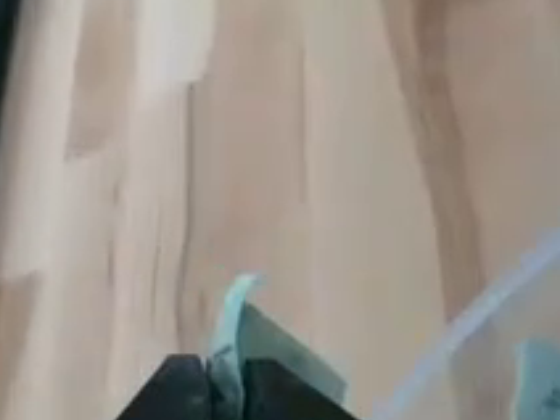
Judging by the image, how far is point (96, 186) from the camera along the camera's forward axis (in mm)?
371

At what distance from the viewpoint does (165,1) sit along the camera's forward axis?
40.1cm

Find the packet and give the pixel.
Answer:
(241, 323)

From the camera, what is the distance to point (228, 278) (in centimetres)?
30.8

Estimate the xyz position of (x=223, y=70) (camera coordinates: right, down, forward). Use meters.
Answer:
(-0.025, -0.058, 0.359)

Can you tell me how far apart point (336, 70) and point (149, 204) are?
0.092 meters

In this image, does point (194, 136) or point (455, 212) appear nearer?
point (455, 212)

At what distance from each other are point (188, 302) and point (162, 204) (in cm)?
4.9

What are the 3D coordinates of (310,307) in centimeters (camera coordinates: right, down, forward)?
(0.9, 3.2, 28.4)

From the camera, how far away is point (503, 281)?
0.830 ft

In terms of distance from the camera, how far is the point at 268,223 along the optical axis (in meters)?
0.309

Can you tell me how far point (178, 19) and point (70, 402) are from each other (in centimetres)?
17.7

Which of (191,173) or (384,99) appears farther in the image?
(191,173)

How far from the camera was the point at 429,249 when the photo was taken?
0.270 metres

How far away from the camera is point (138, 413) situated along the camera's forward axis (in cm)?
8.5

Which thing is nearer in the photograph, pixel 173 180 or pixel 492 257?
pixel 492 257

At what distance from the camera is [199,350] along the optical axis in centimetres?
30.2

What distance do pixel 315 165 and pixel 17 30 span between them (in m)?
0.239
